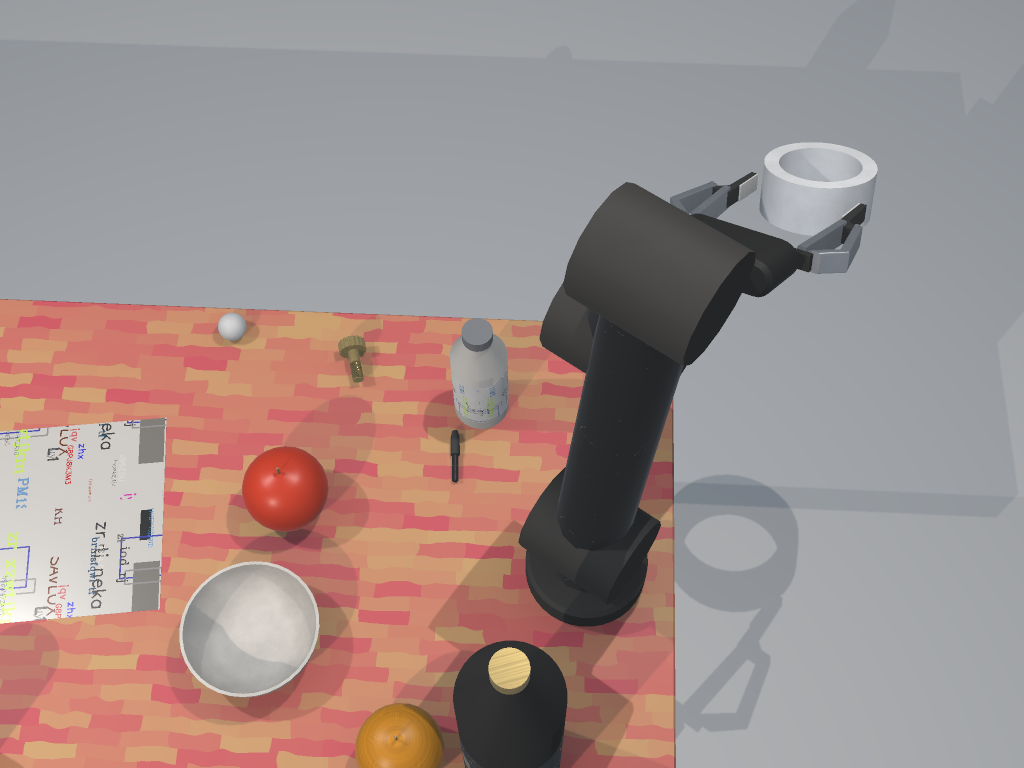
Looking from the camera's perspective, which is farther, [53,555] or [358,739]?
[53,555]

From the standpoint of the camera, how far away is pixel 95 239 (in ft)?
7.27

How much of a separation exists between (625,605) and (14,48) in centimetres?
175.9

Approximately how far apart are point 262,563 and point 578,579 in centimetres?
30.9

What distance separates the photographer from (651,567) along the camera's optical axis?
4.262 feet

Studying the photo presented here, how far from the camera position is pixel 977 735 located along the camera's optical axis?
1.82m

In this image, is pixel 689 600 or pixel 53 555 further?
pixel 689 600

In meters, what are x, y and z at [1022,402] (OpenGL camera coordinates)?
(0.801, -0.029, -2.059)

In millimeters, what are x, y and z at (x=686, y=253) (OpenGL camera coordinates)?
(114, 85, -856)

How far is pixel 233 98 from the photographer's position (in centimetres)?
235.6

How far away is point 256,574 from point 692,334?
0.60 meters

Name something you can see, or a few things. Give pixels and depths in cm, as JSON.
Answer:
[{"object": "bottle", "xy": [479, 375], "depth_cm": 127.4}, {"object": "plug", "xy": [455, 454], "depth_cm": 135.0}]

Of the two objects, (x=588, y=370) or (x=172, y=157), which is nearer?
(x=588, y=370)

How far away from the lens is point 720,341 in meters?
2.11

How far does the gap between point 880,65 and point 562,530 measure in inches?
60.41

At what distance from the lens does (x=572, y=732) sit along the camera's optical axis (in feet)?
4.02

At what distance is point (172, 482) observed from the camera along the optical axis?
1346 mm

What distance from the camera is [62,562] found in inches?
51.42
